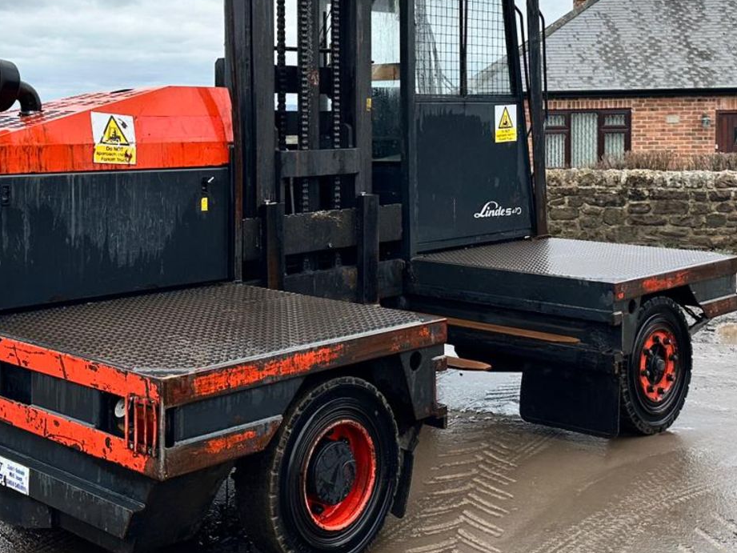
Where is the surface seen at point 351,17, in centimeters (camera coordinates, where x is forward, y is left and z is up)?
(574, 9, 147)

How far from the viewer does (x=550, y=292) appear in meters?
6.07

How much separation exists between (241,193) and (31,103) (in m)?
1.16

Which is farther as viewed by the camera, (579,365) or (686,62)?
(686,62)

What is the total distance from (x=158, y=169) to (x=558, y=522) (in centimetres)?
253

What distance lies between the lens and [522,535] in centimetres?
496

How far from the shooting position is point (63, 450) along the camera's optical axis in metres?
3.95

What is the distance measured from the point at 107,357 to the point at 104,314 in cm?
74

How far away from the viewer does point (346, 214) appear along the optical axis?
584 cm

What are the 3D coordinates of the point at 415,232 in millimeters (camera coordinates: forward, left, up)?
(6442, -288, 279)

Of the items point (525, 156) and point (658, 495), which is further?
point (525, 156)

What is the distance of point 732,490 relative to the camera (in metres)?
5.66

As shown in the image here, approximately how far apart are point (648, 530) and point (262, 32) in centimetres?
306

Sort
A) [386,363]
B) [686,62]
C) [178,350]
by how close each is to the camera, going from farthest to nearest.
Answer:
1. [686,62]
2. [386,363]
3. [178,350]

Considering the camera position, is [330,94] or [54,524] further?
[330,94]

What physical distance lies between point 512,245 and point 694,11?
2138 cm

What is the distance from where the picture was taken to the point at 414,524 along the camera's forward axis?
5.04 meters

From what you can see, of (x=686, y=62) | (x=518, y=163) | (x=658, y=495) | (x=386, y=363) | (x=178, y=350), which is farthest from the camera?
(x=686, y=62)

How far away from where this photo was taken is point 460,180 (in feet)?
22.2

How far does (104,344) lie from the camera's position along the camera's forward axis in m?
3.91

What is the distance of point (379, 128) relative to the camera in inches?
252

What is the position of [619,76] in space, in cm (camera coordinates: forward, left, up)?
(2349, -566, 454)

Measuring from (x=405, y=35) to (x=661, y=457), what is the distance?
2.86 meters
